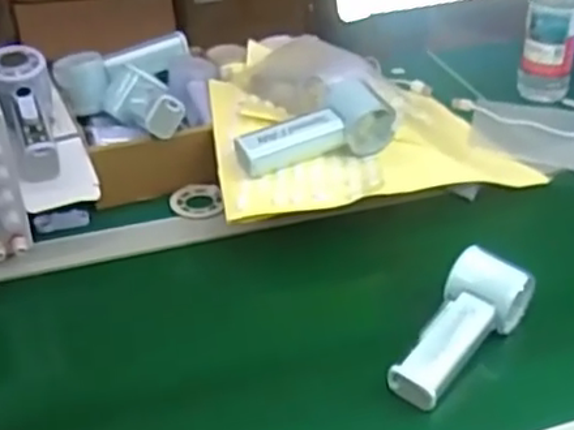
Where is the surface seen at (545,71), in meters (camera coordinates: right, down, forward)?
(0.332, -0.185, 0.995)

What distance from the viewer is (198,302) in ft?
2.868

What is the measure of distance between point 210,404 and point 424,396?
1.229 ft

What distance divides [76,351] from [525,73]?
25.89 inches

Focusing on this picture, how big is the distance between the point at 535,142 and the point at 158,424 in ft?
1.776

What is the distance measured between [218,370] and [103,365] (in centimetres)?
13.4

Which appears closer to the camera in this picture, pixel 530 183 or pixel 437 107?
pixel 530 183

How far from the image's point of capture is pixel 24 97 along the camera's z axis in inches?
30.17

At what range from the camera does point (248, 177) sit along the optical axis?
740mm

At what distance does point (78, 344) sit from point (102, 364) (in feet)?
0.115

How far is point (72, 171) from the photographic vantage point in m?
0.747

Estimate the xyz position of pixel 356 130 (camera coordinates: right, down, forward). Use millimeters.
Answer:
(68, -82, 764)

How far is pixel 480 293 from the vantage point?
2.097 ft

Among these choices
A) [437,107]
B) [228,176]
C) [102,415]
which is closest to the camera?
[228,176]

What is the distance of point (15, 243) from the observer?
725 mm

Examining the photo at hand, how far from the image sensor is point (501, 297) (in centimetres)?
63.4

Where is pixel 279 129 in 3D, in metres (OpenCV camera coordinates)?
(-0.007, -0.082, 0.748)

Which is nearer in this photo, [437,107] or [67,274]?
[67,274]

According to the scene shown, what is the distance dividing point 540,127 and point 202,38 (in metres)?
2.027

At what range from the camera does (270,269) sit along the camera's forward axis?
0.892 meters

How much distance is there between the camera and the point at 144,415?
0.862 metres

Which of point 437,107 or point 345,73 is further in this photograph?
point 437,107

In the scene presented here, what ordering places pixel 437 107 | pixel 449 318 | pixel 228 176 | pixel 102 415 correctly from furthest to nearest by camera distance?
1. pixel 437 107
2. pixel 102 415
3. pixel 228 176
4. pixel 449 318
